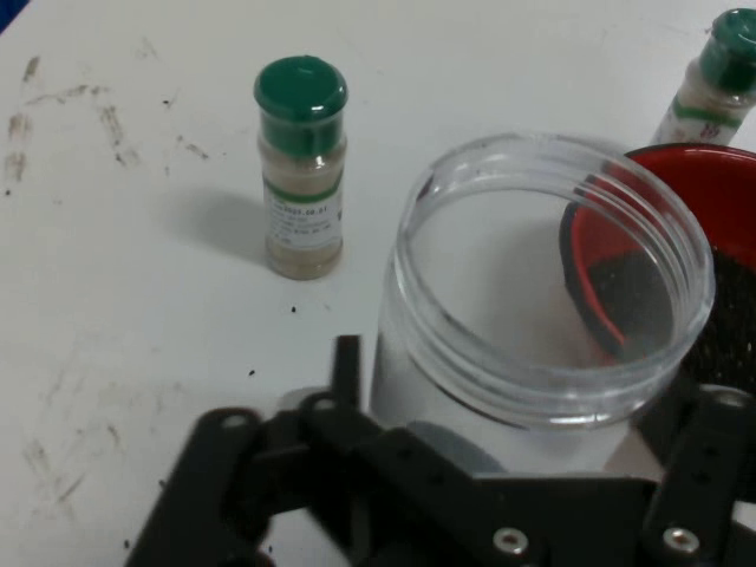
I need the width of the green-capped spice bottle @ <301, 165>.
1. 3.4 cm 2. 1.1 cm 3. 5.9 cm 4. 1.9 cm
1

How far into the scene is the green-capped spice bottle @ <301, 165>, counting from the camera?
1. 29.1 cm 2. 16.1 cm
1

